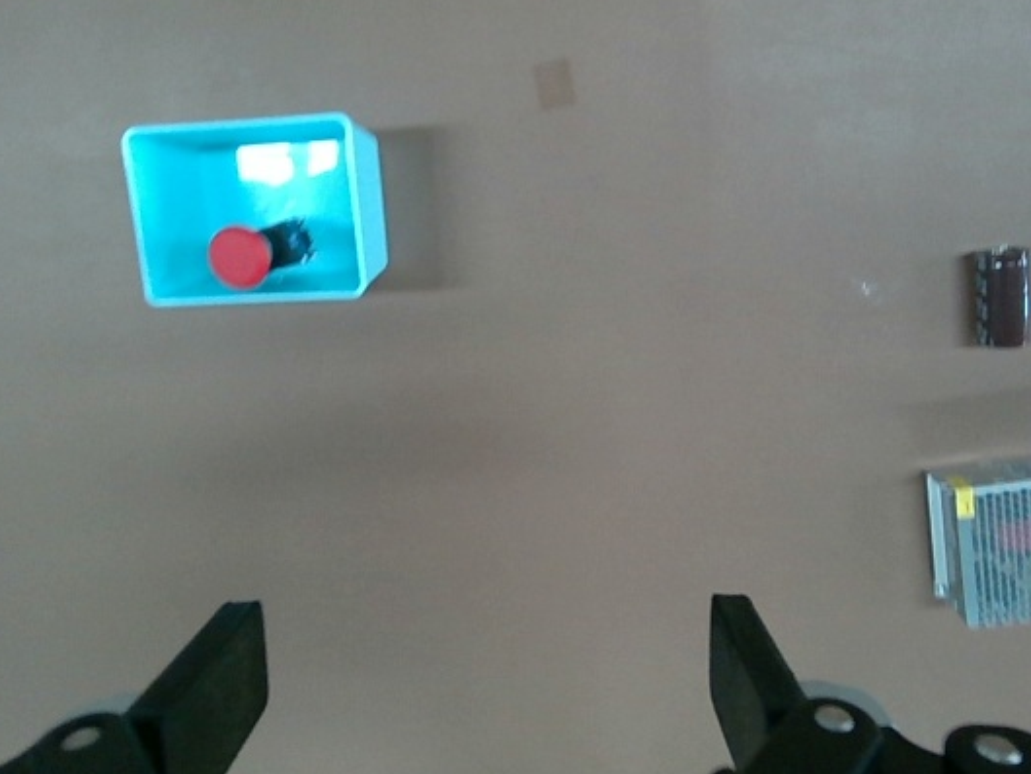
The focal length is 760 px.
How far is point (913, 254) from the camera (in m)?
0.493
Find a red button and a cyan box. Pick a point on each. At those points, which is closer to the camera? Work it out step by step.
Red button: at (242, 254), depth ≈ 44.9 cm
Cyan box: at (215, 184), depth ≈ 52.7 cm
Depths: 44.9 < 52.7
Answer: red button
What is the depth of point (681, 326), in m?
0.516
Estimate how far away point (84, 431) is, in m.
0.575
